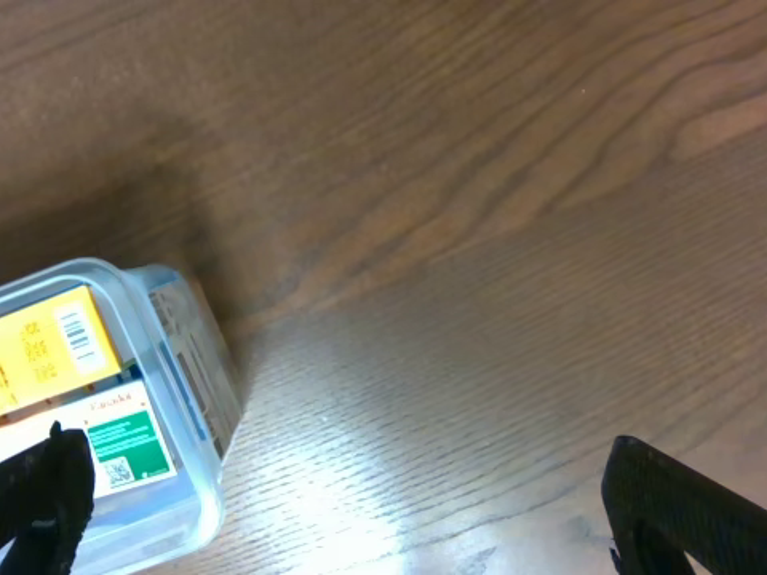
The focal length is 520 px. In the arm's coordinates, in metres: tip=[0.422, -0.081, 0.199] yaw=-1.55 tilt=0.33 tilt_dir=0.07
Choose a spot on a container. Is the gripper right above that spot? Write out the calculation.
Container: at (157, 519)
Where the gripper would land: (355, 309)
Offset right in the image ≈ -0.098 m
Offset up in the image ≈ -0.098 m
Image right, in the arm's axes = (cos(yaw), sin(yaw)) = (cos(-1.55), sin(-1.55)) = (0.021, -1.000)
Image up, in the arm's axes = (-sin(yaw), cos(yaw)) = (1.000, 0.021)
Move = offset right × image right + offset up × image up = -0.098 × (0.021, -1.000) + (-0.098) × (1.000, 0.021) = (-0.100, 0.096) m
New position = tip + move = (0.422, -0.081) + (-0.100, 0.096) = (0.322, 0.015) m
Distance to move = √((-0.100)² + 0.096²) = 0.139 m
Lined up (within 0.02 m)? 0.139 ≥ 0.02, so no
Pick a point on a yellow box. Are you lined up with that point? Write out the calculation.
Yellow box: at (37, 352)
Where the gripper would land: (355, 309)
Offset right in the image ≈ -0.133 m
Offset up in the image ≈ -0.006 m
Image right, in the arm's axes = (cos(yaw), sin(yaw)) = (cos(-1.55), sin(-1.55)) = (0.021, -1.000)
Image up, in the arm's axes = (-sin(yaw), cos(yaw)) = (1.000, 0.021)
Move = offset right × image right + offset up × image up = -0.133 × (0.021, -1.000) + (-0.006) × (1.000, 0.021) = (-0.009, 0.133) m
New position = tip + move = (0.422, -0.081) + (-0.009, 0.133) = (0.413, 0.052) m
Distance to move = √((-0.009)² + 0.133²) = 0.133 m
Lined up (within 0.02 m)? 0.133 ≥ 0.02, so no
